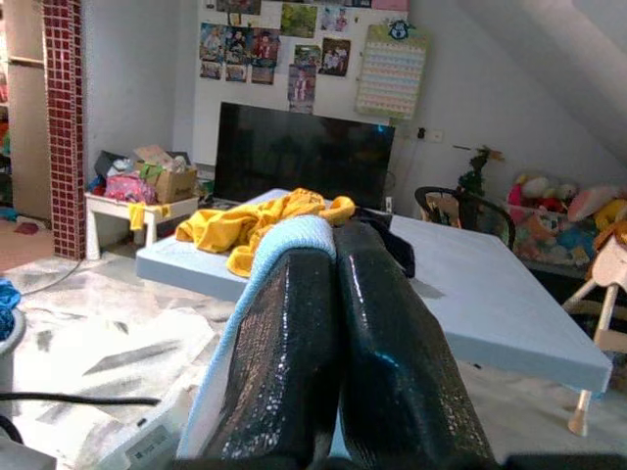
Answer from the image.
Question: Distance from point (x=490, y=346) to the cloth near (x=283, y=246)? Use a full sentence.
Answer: The real-world distance between the cloth near (x=283, y=246) and point (x=490, y=346) is approximately 0.623 m.

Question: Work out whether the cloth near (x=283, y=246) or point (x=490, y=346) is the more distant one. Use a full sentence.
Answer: Given the cloth near (x=283, y=246) and point (x=490, y=346), the farther one from the lens is point (x=490, y=346).

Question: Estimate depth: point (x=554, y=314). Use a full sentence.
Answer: Point (x=554, y=314) lies at roughly 0.736 m from the camera.

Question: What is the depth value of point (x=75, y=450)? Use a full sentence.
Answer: Point (x=75, y=450) is at a depth of 1.105 m.

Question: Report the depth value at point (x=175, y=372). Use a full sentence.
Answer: Measured from the camera, point (x=175, y=372) is 1.445 m away.

